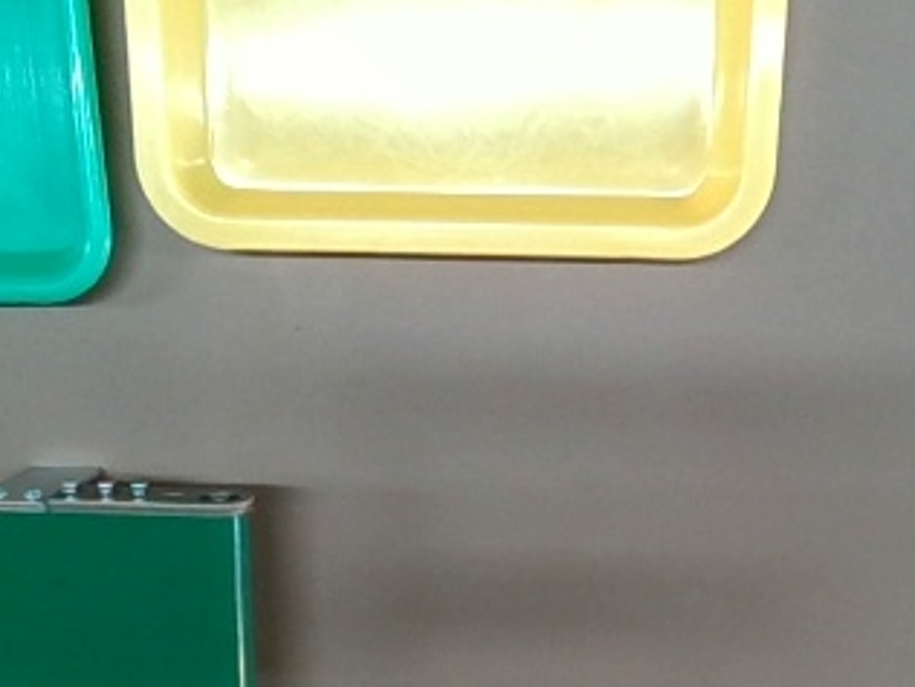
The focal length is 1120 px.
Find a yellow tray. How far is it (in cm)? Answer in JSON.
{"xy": [427, 30], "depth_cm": 47.1}
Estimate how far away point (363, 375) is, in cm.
51.1
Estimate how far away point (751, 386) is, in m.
0.510
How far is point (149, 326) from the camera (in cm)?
50.6
